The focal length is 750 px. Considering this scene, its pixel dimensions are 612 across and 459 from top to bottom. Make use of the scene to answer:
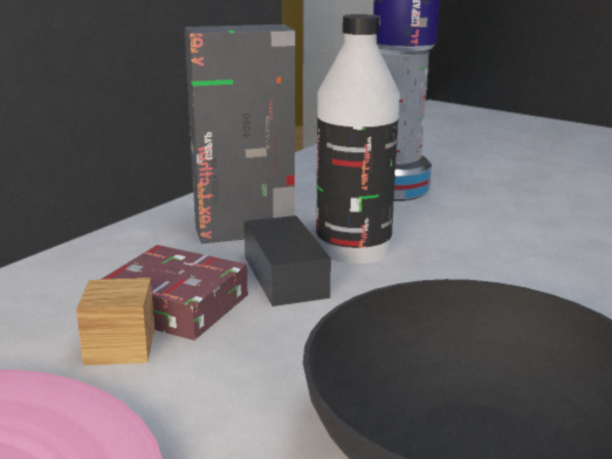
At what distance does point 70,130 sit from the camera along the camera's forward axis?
41.84 inches

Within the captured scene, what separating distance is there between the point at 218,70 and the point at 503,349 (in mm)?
331

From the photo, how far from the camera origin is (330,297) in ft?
1.965

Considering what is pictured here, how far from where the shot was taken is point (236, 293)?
583 millimetres

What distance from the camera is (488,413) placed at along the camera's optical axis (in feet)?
1.491

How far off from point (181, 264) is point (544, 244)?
0.339 meters

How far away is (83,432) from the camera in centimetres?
42.6

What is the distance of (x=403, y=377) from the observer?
0.474 metres

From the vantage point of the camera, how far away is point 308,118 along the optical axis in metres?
2.581

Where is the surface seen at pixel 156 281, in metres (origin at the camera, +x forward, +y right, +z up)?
(0.560, -0.111, -0.039)

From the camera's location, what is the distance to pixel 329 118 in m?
0.619

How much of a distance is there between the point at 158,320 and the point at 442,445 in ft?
0.743

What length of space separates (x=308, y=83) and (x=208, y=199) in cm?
191.5

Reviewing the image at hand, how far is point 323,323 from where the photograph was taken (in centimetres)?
44.3

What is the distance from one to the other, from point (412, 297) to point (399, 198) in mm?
315

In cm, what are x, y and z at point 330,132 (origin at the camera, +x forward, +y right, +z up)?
(62.2, 2.0, 8.0)

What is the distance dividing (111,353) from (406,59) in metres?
0.423

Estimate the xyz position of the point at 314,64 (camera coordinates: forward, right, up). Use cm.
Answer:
(249.7, 2.7, 54.8)
